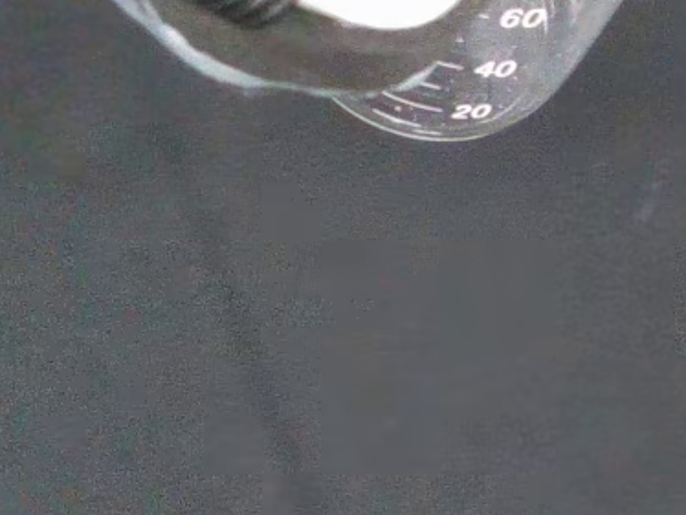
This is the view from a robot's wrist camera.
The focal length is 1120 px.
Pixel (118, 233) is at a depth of 27.2 centimeters.
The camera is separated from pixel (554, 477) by 26.4 centimeters.
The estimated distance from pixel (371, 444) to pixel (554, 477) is 4.6 centimeters.
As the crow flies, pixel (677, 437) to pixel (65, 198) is 16.1 centimeters.
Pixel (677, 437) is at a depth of 27.6 centimeters.
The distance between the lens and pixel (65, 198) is 27.4 centimeters.
